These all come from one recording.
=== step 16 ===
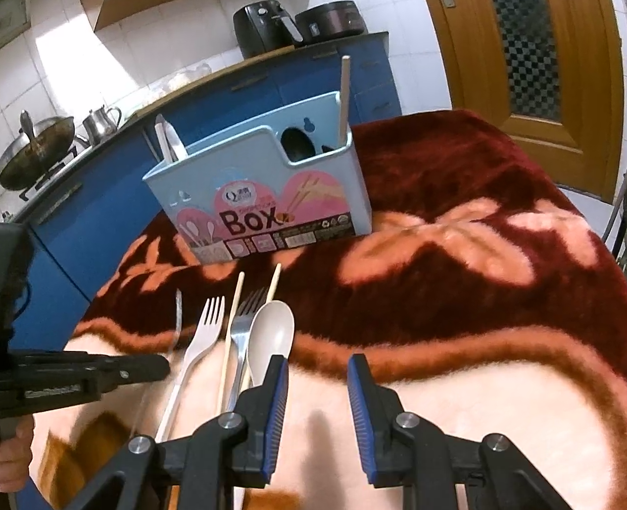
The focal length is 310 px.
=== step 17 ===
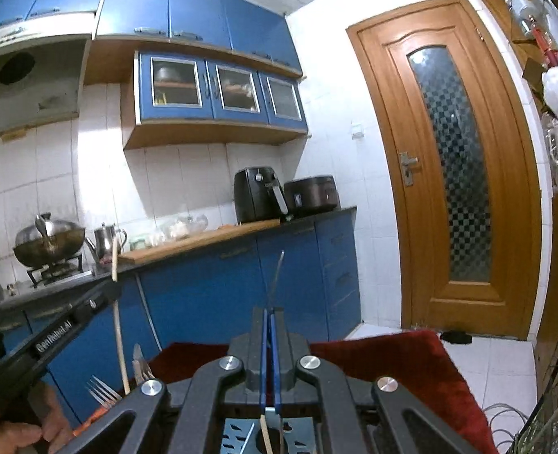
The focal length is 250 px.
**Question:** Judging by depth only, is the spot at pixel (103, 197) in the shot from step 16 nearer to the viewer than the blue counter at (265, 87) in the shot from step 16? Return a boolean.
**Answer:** true

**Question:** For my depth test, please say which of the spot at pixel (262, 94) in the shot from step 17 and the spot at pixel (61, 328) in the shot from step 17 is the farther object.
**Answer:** the spot at pixel (262, 94) in the shot from step 17

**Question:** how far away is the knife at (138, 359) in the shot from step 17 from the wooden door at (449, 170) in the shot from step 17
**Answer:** 1.400 m

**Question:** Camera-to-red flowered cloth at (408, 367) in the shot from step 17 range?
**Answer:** 0.300 m

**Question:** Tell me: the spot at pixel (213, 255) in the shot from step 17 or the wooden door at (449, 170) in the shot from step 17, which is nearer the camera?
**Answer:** the spot at pixel (213, 255) in the shot from step 17

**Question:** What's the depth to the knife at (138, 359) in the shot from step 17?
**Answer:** 0.207 m

